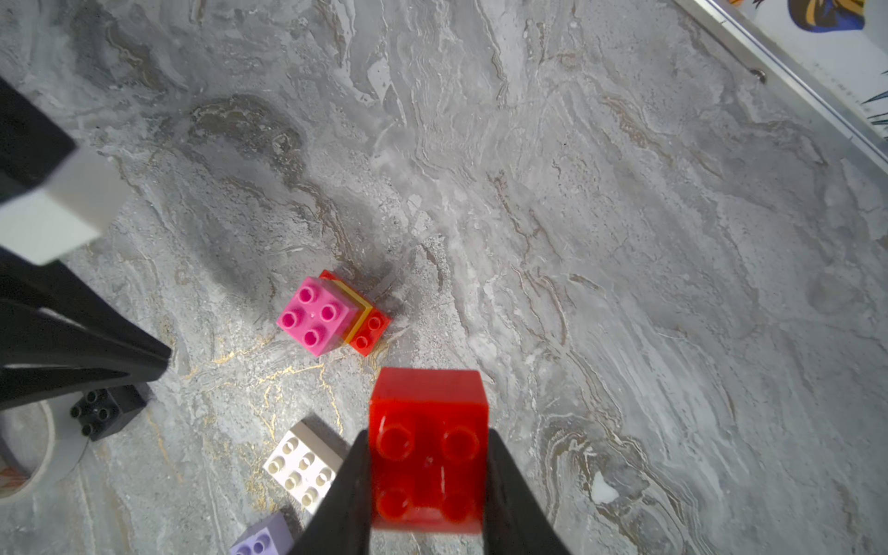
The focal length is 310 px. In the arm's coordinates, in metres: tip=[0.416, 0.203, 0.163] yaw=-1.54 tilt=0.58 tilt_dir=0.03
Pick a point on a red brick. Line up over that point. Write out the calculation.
Red brick: at (428, 452)
Spot straight below the gripper: (432, 448)
Error right in the image ≈ -0.001 m
Error up in the image ≈ 0.005 m
Image right, in the arm's axes = (cos(yaw), sin(yaw)) = (cos(-1.54), sin(-1.54)) = (0.031, -1.000)
Image up, in the arm's axes = (-sin(yaw), cos(yaw)) = (1.000, 0.031)
Move = error right × image right + error up × image up = -0.001 × (0.031, -1.000) + 0.005 × (1.000, 0.031) = (0.005, 0.001) m
New position = tip + move = (0.416, 0.203) + (0.005, 0.001) = (0.421, 0.204) m
Length of the move = √(0.005² + 0.001²) = 0.005 m
Already lined up (within 0.02 m)? 0.005 < 0.02, so yes
